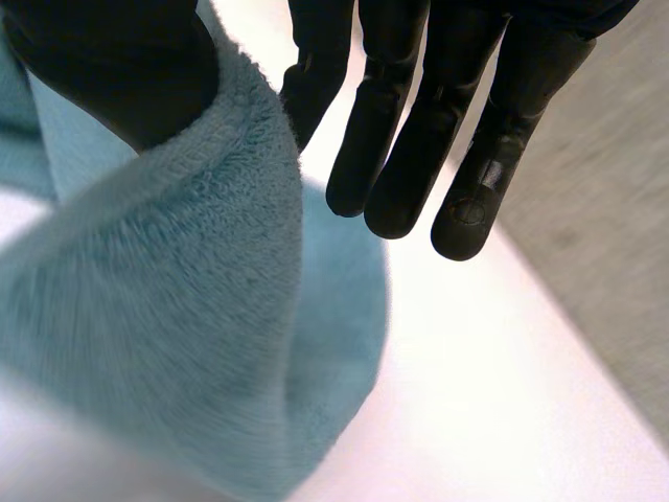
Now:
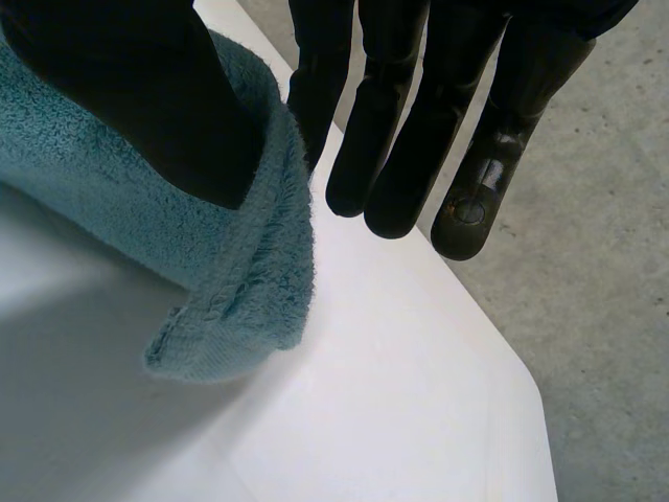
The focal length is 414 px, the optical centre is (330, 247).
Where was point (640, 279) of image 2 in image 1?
out of view
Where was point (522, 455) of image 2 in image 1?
out of view
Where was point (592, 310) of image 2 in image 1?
out of view
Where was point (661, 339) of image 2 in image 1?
out of view
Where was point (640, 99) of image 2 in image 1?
out of view
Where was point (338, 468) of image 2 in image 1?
out of view
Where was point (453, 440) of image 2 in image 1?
out of view
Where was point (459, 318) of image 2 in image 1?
[620, 455]
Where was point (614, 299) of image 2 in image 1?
out of view
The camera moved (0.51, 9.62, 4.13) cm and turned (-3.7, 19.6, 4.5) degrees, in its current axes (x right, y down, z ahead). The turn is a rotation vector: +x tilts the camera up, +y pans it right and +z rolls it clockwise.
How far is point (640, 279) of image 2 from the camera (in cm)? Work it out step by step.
Same point in image 1: out of view, so can't triangulate
Estimated depth ≈ 58.1 cm
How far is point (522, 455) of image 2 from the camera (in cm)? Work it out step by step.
Same point in image 1: out of view, so can't triangulate
Estimated depth ≈ 43.6 cm
